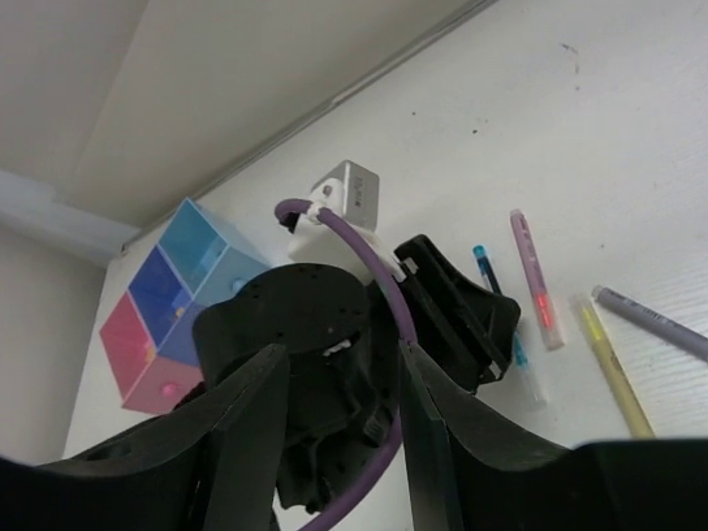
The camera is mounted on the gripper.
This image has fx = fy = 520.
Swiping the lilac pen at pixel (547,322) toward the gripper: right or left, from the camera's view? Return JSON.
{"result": "left"}
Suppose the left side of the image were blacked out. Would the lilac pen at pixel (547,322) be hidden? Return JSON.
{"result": "no"}
